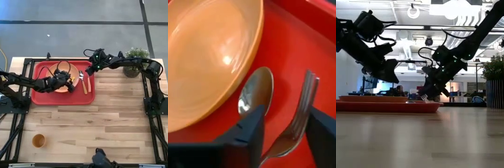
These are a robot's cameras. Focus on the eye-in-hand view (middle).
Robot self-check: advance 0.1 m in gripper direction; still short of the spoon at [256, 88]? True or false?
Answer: false
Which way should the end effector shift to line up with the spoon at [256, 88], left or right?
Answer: left
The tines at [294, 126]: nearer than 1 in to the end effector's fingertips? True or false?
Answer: true
